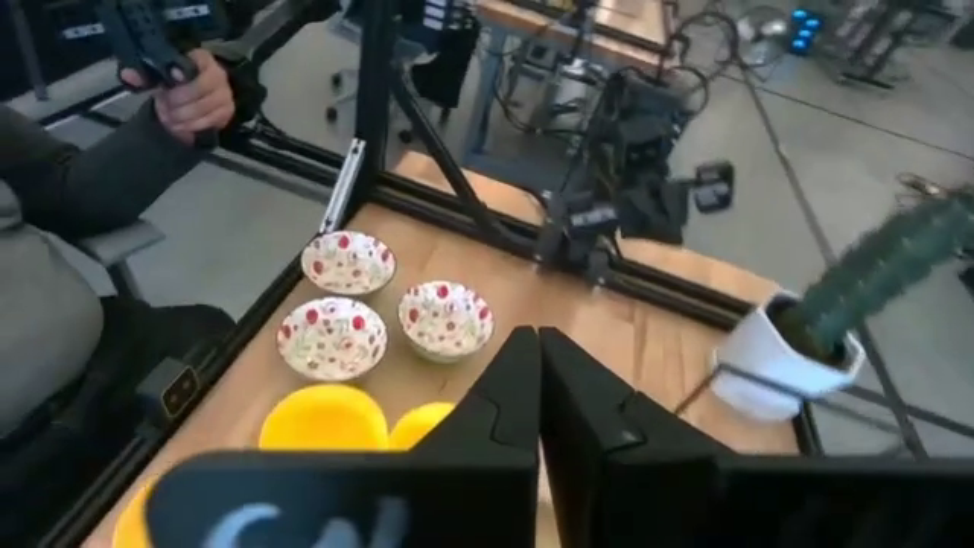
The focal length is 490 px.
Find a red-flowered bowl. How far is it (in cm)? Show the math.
Pixel: (332, 337)
Edge pixels: (277, 339), (387, 339)
Size in the image = 387 - 277 = 110 px
Actual size ~ 13.4 cm
Distance from the camera = focal length * actual size / size in the image = 490 * 13.4 / 110 = 59.7 cm
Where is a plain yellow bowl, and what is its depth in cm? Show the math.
Pixel: (326, 419)
Edge pixels: (267, 417), (384, 417)
Size in the image = 384 - 267 = 117 px
Actual size ~ 12.4 cm
Distance from the camera = focal length * actual size / size in the image = 490 * 12.4 / 117 = 51.9 cm
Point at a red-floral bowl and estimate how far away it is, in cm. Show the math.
Pixel: (346, 259)
Edge pixels: (302, 264), (394, 264)
Size in the image = 394 - 302 = 92 px
Actual size ~ 13.3 cm
Distance from the camera = focal length * actual size / size in the image = 490 * 13.3 / 92 = 70.8 cm
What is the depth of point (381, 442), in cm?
53.8
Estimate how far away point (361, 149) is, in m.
0.814
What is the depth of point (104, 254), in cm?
67.8
